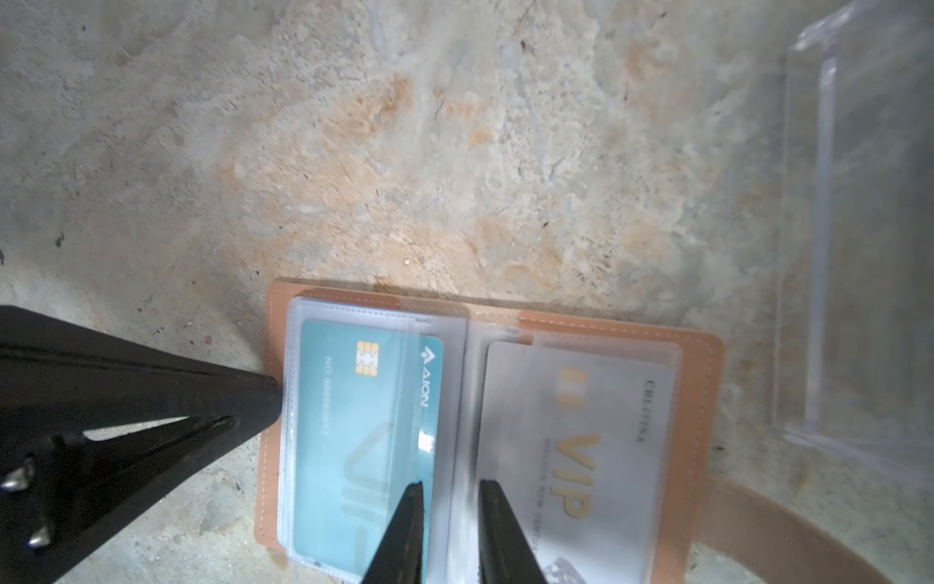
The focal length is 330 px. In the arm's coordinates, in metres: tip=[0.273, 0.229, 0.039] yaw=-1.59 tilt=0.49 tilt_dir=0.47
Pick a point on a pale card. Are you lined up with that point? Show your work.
Pale card: at (581, 430)
Spot straight below the gripper: (473, 453)
Offset right in the image ≈ 0.038 m
Offset up in the image ≈ 0.012 m
Image right, in the arm's axes = (cos(yaw), sin(yaw)) = (cos(-1.59), sin(-1.59)) = (-0.019, -1.000)
Image up, in the arm's axes = (-sin(yaw), cos(yaw)) = (1.000, -0.019)
Move = offset right × image right + offset up × image up = 0.038 × (-0.019, -1.000) + 0.012 × (1.000, -0.019) = (0.011, -0.038) m
New position = tip + move = (0.273, 0.229) + (0.011, -0.038) = (0.284, 0.191) m
Distance to move = √(0.011² + (-0.038)²) = 0.040 m
Lined up (within 0.02 m)? 0.040 ≥ 0.02, so no
